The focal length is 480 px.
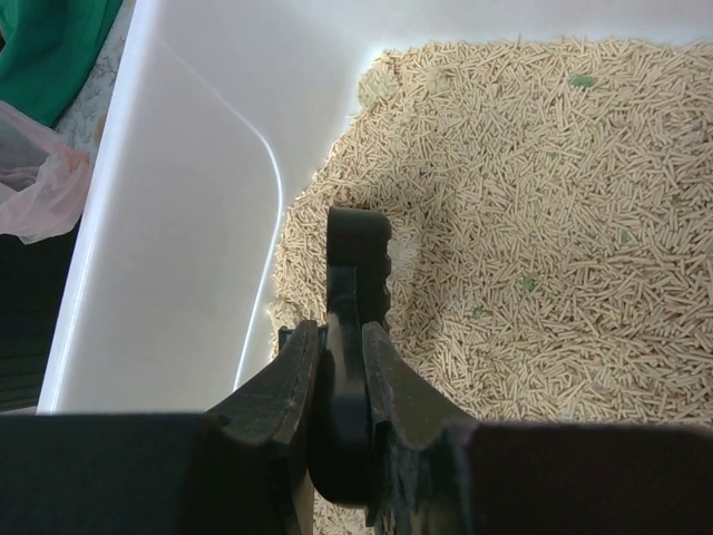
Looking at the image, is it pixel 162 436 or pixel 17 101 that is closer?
pixel 162 436

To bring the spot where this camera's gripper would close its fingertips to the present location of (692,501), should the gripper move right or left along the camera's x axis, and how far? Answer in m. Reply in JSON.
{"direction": "right", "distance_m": 0.027}

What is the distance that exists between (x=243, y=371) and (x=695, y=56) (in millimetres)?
298

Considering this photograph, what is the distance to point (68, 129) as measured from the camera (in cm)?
53.6

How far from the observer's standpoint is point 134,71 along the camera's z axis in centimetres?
21.3

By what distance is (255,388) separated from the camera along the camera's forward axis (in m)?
0.092

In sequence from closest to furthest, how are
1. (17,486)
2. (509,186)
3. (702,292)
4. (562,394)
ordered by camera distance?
(17,486) < (702,292) < (562,394) < (509,186)

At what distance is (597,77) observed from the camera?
0.768 feet

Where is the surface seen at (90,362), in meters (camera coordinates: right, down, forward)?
(-0.130, 0.047, 0.231)

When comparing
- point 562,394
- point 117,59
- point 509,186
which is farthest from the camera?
point 117,59

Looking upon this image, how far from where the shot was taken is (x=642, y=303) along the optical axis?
0.703 ft

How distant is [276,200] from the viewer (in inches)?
11.99

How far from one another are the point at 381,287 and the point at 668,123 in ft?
0.485

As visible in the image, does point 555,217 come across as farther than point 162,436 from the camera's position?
Yes

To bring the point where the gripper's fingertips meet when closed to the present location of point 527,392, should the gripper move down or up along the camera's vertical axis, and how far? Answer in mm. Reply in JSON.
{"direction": "down", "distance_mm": 40}

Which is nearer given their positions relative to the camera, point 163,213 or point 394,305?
point 163,213

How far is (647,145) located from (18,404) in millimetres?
359

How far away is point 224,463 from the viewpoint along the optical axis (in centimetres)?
4.1

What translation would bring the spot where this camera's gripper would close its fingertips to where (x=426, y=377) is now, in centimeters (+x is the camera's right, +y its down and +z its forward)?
(4.2, 3.9, 11.0)

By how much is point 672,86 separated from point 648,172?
40mm

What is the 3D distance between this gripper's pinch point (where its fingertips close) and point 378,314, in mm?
47

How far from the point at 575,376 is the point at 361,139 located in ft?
0.593

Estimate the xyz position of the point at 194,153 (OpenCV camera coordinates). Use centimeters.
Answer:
(-8.3, -5.8, 24.4)

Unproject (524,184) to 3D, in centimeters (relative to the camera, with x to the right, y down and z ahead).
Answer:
(8.4, -4.2, 24.6)

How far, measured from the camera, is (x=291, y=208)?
314mm

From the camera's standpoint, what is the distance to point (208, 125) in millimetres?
246

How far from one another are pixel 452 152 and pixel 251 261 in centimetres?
13.9
